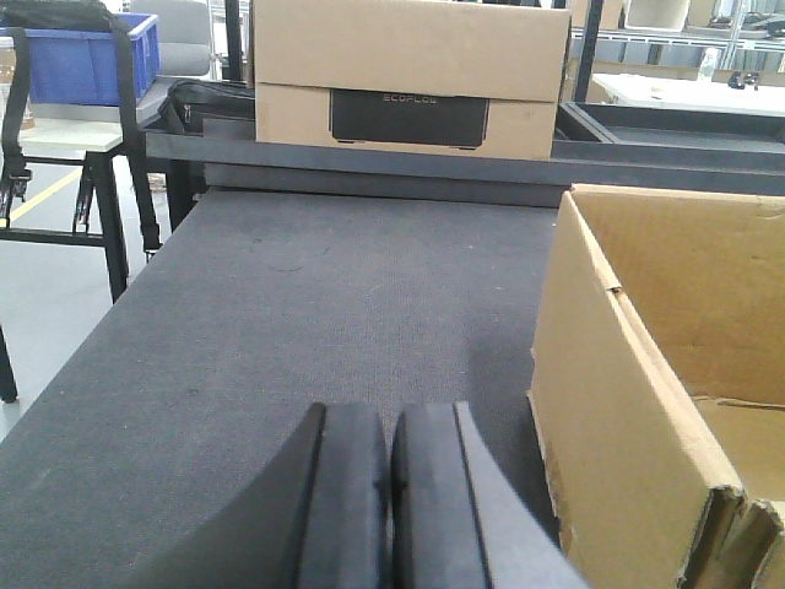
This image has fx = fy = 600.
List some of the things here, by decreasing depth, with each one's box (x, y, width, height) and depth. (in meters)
black strap: [112, 22, 49, 232], 1.390 m
blue plastic crate: [27, 13, 132, 93], 1.385 m
black bag: [158, 80, 97, 55], 1.365 m
closed cardboard box: [255, 0, 314, 158], 0.922 m
closed cardboard box: [531, 187, 254, 402], 0.256 m

